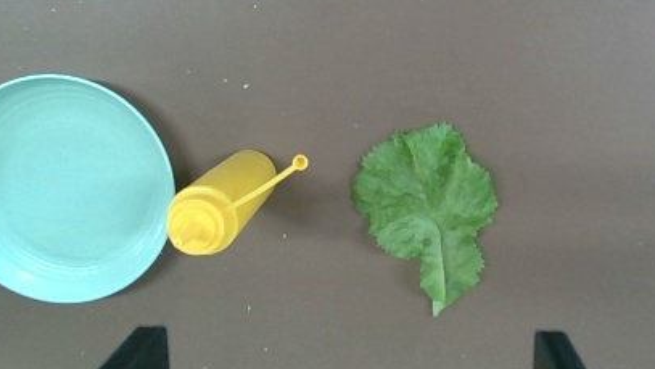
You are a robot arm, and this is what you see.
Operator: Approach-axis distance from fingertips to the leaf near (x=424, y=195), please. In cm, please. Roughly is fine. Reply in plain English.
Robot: Moving straight along its axis, the tool tip reaches the level of the leaf near (x=424, y=195) after 37 cm.
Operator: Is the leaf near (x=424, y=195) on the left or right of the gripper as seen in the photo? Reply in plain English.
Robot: To line up with the leaf near (x=424, y=195), the gripper must shift right.
